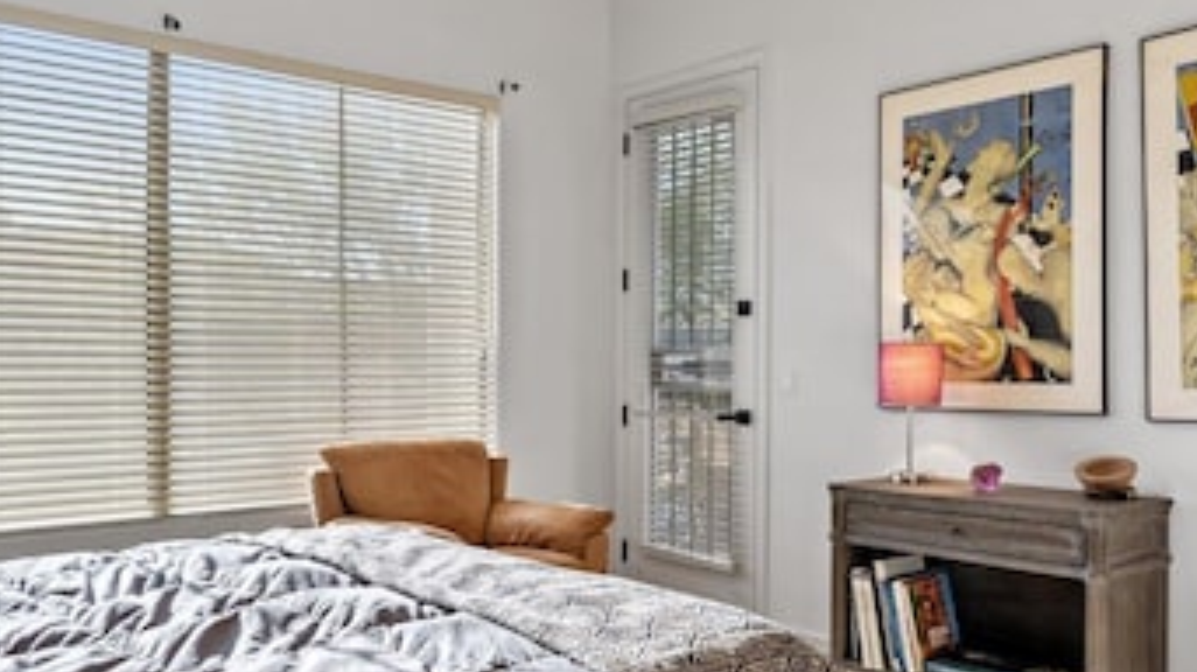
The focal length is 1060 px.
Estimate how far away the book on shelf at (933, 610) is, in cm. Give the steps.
Endpoints: (921, 572), (937, 658)
Actual size ≈ 28.9 cm
Apparent size = sqrt((937 - 921)^2 + (658 - 572)^2) = 87 px
Distance from the camera = focal length * actual size / apparent size = 1060 * 28.9 / 87 = 352.1 cm
